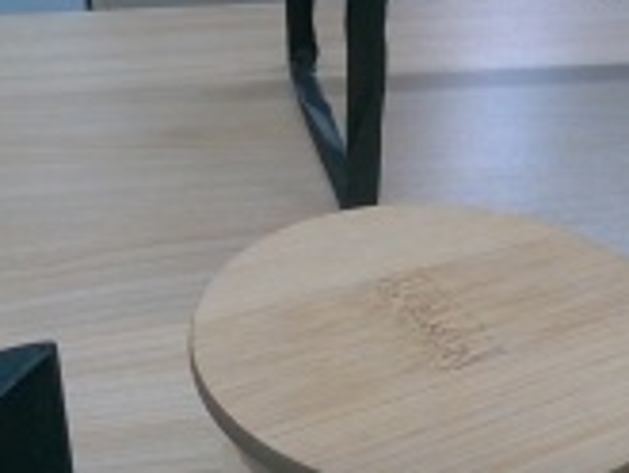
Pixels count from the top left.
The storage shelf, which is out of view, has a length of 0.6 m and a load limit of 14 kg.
**How far does the round wooden lid at x=444, y=356 lie from the point of view of this shot?**
11.9 centimetres

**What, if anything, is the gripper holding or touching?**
Nothing is clearly being held.

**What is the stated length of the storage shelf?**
The stated length of the storage shelf is 0.6 m.

**So how much further back is the point at x=512, y=28 than the point at x=310, y=471, then?**
47.2 centimetres

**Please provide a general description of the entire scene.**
A round, light-coloured wooden lid with a faint engraved marking on its top occupies the lower right of the view. Beneath and behind it is a pale wood-grain surface, and dark parts that appear to be gripper fingers are visible at the top and at the lower left.

**How far is the round wooden lid at x=444, y=356 to the point at x=451, y=261?**
2.7 centimetres

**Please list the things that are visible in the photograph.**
A round wooden lid, a pale wood-grain surface and dark gripper fingers are visible.

